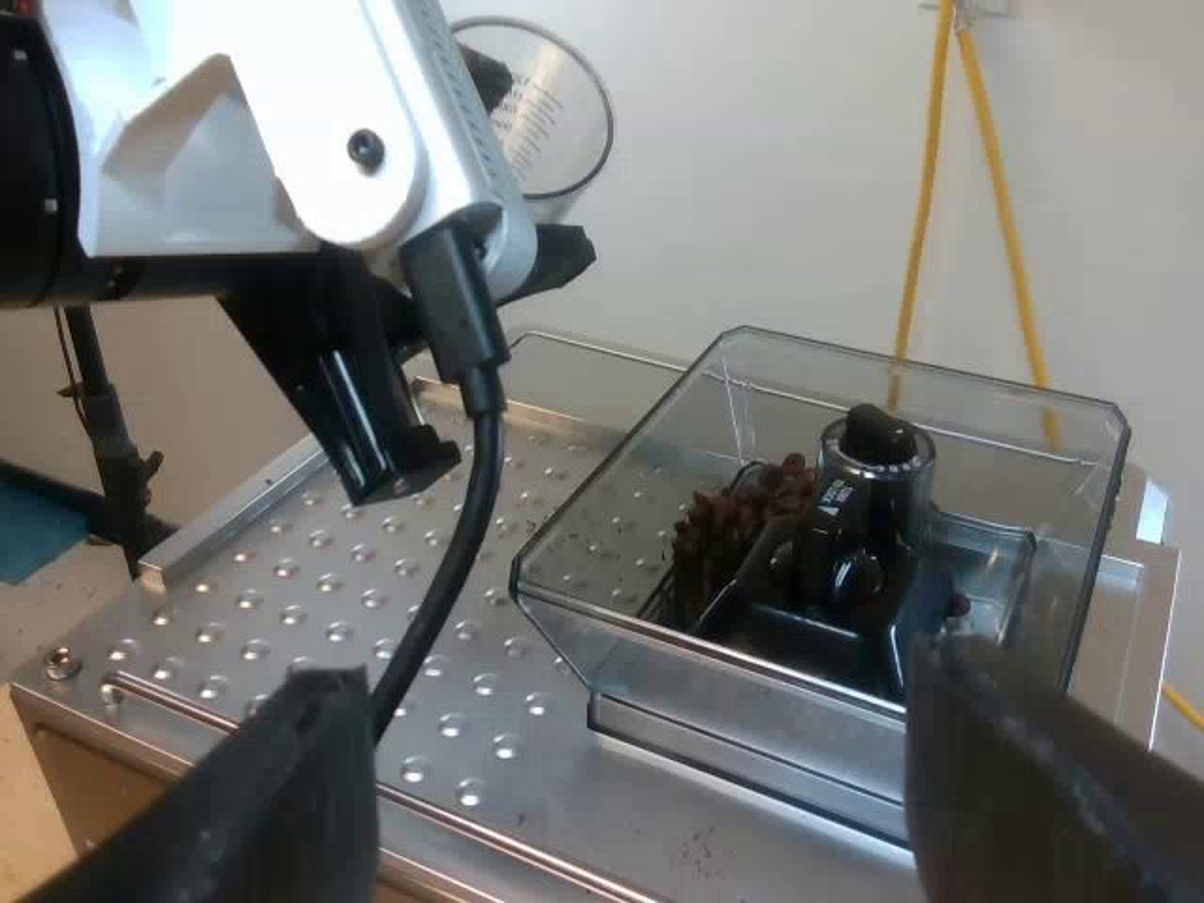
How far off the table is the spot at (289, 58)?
19.7 cm
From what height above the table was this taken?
24.6 cm
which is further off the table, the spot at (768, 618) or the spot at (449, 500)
the spot at (768, 618)
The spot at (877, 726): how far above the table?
4.6 cm
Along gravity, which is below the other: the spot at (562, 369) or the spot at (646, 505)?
the spot at (562, 369)
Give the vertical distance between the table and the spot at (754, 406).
3.1 cm
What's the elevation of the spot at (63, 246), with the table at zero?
16.0 cm
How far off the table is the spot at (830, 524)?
5.6 cm
